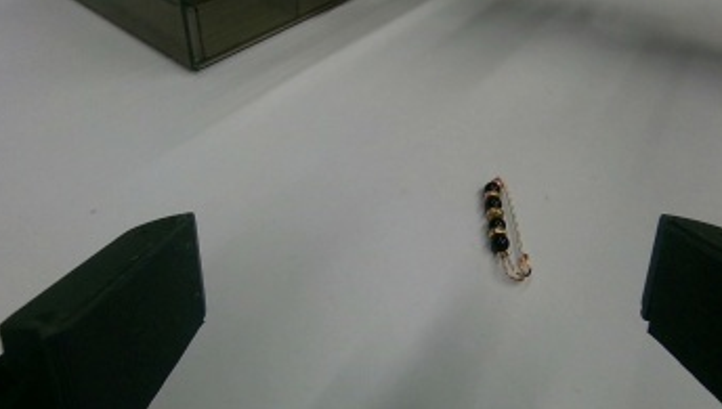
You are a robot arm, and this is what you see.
### Give the pixel coordinates of a beaded pin. Don't guess: give can't see it if it isn't shown.
504,231

